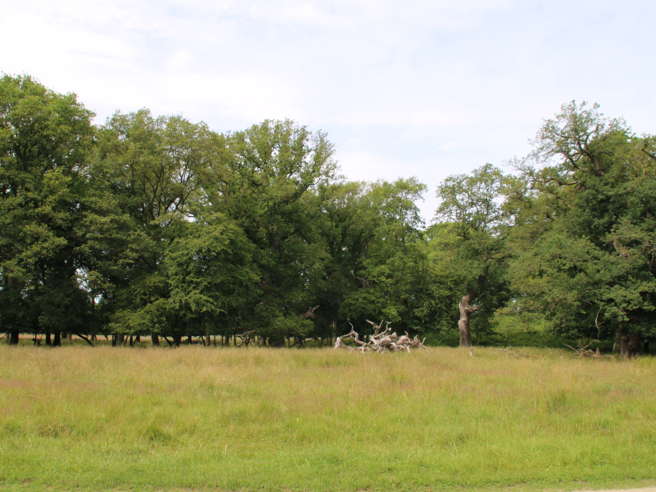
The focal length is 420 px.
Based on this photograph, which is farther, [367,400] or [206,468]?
[367,400]

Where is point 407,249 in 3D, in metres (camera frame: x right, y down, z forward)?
(6.58, 0.28, 34.98)

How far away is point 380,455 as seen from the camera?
21.7 ft

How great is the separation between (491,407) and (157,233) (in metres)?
24.2

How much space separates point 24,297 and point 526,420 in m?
28.8

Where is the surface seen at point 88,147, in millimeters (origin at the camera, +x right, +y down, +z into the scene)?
(-16280, -6649, 28343)

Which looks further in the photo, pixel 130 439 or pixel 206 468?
pixel 130 439

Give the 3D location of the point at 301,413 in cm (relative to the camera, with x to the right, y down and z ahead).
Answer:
(-55, 340, 858)

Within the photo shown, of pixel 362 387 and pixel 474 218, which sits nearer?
pixel 362 387

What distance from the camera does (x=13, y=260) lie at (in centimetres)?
2302

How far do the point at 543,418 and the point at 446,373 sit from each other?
476 cm

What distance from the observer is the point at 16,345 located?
19.8 m

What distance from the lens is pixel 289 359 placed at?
16989 millimetres

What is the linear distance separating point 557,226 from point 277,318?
17.9 m

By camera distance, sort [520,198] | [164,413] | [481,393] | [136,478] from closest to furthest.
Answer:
[136,478]
[164,413]
[481,393]
[520,198]

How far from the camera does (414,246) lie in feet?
116

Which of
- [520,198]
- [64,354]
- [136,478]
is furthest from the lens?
[520,198]

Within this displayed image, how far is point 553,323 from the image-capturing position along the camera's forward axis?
21539 mm

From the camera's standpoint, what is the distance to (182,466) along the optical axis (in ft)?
19.6

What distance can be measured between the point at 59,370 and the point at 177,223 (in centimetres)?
1556

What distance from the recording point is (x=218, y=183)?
30056mm

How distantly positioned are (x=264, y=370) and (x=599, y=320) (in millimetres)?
19925

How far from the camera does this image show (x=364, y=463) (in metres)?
6.29
